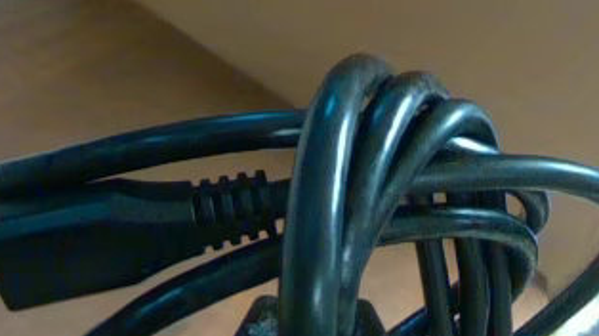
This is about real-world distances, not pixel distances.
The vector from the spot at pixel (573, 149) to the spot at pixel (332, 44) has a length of 35 cm.
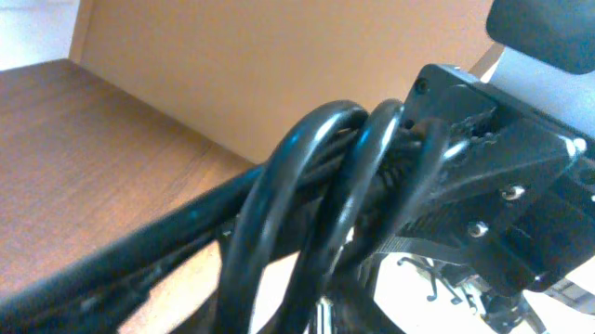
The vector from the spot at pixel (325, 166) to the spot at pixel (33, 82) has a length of 80 cm.
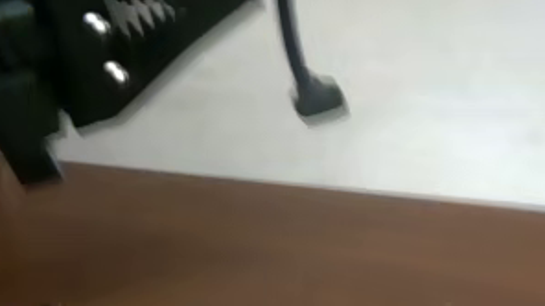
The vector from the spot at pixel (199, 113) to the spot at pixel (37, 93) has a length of 70 cm.
